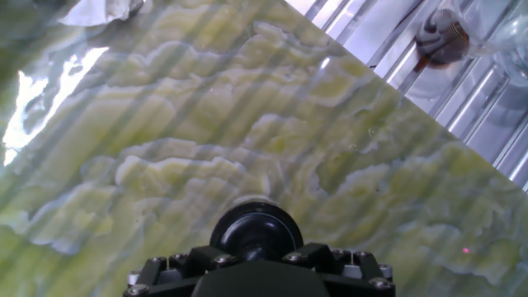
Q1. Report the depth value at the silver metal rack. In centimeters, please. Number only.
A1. 38.3

